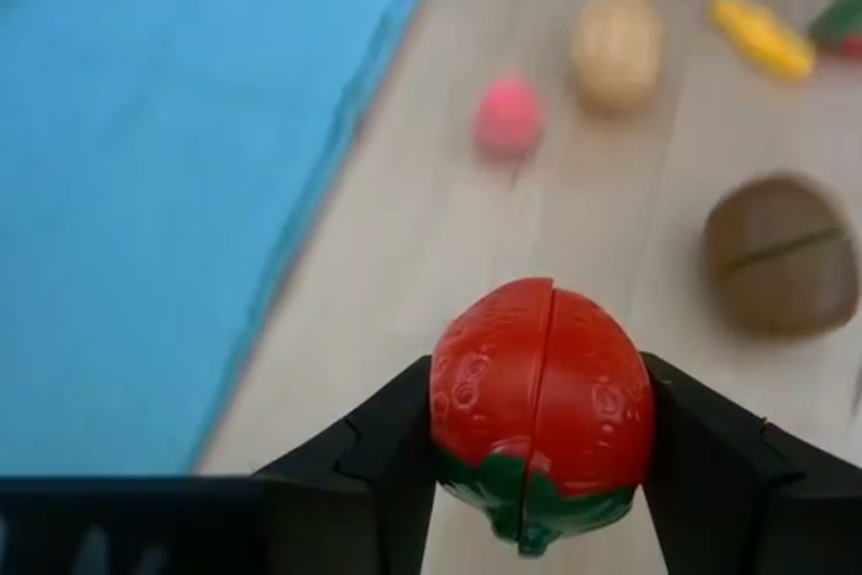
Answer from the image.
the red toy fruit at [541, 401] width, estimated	41 millimetres
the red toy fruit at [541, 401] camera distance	76 millimetres
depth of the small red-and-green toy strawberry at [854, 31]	251 millimetres
